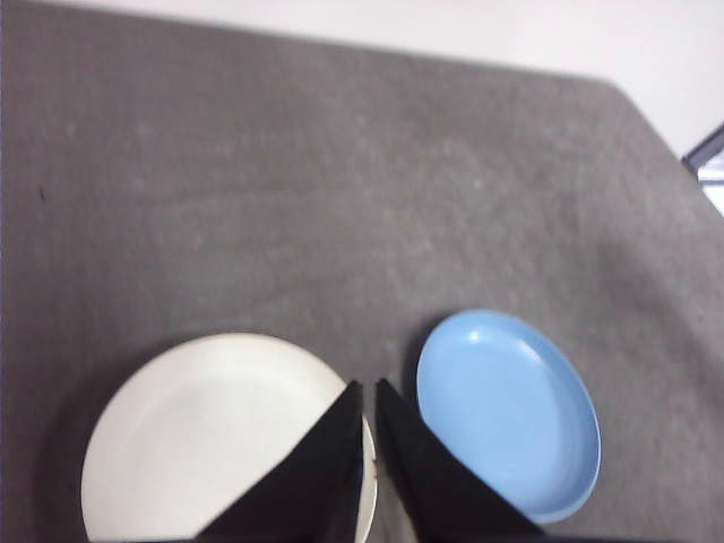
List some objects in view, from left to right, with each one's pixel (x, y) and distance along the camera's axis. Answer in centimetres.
white plate: [192, 430], 38.9 cm
blue plate: [498, 394], 50.6 cm

